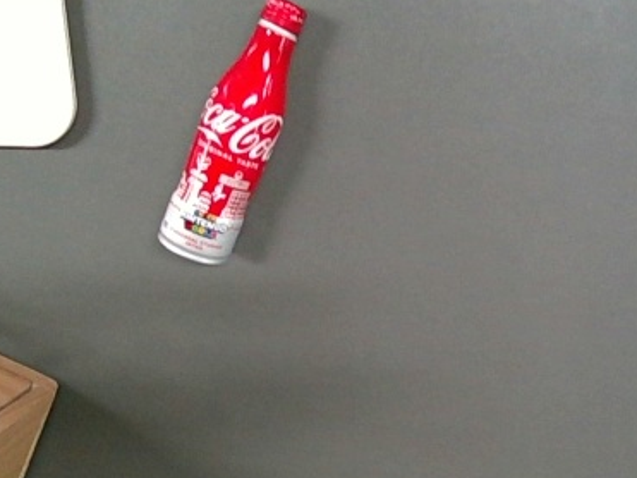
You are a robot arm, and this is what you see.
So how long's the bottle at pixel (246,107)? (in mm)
about 185 millimetres

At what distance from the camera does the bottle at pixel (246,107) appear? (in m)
about 0.437 metres

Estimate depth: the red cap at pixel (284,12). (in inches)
about 16.9 inches

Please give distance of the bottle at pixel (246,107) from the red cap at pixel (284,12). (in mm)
about 66 millimetres

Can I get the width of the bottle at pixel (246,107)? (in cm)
about 5.1 centimetres

